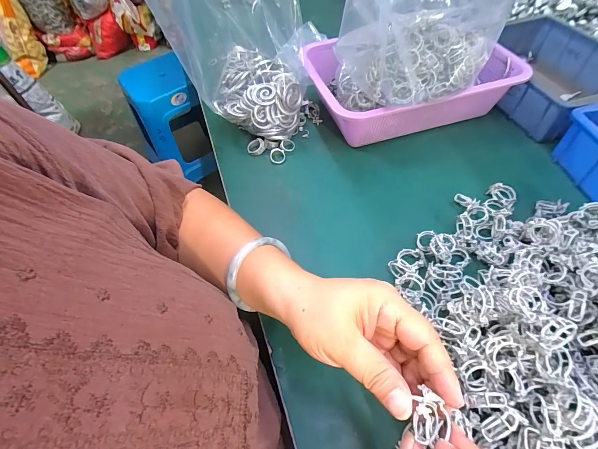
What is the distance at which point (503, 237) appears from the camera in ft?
1.15

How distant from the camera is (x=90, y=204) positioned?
18.5 centimetres

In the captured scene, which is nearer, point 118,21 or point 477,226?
point 477,226

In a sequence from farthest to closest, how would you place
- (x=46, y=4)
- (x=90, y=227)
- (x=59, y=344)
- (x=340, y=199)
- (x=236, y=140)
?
(x=46, y=4) → (x=236, y=140) → (x=340, y=199) → (x=90, y=227) → (x=59, y=344)

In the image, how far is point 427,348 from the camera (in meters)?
0.19

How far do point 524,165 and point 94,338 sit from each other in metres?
0.54

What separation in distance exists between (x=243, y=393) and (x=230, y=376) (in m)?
0.02

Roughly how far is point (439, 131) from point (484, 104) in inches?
2.79

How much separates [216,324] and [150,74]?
1234 millimetres

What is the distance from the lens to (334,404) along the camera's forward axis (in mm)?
286

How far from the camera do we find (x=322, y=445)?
0.27 metres

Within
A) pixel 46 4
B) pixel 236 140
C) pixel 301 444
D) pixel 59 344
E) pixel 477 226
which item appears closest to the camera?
pixel 59 344

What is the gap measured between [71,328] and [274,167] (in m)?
0.36

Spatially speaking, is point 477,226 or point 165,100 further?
point 165,100

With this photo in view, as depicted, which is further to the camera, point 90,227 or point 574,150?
point 574,150

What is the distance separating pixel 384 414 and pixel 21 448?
0.25 meters

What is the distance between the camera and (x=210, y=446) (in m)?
0.17

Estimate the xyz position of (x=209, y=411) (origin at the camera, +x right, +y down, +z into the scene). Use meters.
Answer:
(-0.052, 0.110, 0.183)

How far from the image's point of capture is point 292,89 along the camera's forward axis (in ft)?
1.50

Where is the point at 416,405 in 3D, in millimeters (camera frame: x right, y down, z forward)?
(69, 107, 184)

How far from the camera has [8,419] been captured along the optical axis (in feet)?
0.40

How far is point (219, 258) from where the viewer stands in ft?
0.90

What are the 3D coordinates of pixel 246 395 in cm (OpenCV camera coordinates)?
(-3.6, 11.7, 21.2)
